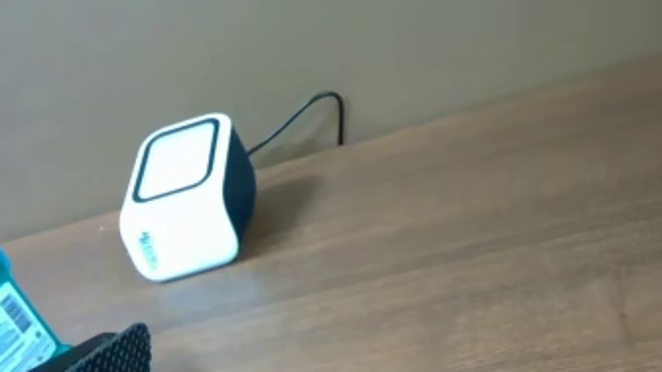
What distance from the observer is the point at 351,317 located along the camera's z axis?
42.1 centimetres

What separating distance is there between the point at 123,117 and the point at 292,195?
0.208 meters

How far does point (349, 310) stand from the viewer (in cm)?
43.0

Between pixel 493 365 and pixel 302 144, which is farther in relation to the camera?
pixel 302 144

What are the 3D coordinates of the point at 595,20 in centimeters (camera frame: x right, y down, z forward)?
(24.9, -15.5, 56.1)

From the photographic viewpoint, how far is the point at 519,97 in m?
0.603

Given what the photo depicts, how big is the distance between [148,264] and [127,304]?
3.5 cm

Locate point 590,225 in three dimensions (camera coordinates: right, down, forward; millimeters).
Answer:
(169, 27, 400)

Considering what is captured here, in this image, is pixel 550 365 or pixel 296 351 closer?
pixel 550 365

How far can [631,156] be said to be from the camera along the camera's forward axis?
44.5 centimetres

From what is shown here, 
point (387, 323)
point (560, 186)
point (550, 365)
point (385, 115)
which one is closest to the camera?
point (550, 365)

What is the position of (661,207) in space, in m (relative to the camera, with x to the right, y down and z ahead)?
(0.211, 0.015, 0.384)

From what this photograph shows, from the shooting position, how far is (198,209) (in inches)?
20.57

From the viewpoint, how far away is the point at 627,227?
0.384 meters

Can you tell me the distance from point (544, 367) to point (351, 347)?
0.122 meters

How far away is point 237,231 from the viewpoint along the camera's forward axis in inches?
21.24

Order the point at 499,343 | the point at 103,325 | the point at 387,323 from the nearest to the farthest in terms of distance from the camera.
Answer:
1. the point at 499,343
2. the point at 387,323
3. the point at 103,325

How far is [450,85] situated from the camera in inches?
24.31

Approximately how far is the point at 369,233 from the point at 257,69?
9.07 inches

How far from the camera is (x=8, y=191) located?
2.484ft

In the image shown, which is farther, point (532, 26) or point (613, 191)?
point (532, 26)

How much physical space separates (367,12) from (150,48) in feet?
0.703

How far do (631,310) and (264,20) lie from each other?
426 mm
